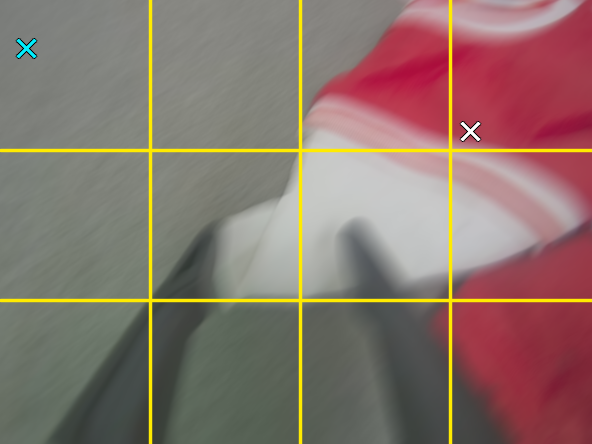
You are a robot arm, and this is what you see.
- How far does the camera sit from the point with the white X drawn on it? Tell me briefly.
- Maybe 132 mm.
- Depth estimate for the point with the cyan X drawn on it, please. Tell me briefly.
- Estimated at 150 mm.
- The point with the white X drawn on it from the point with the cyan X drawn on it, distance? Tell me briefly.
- That's roughly 231 mm.
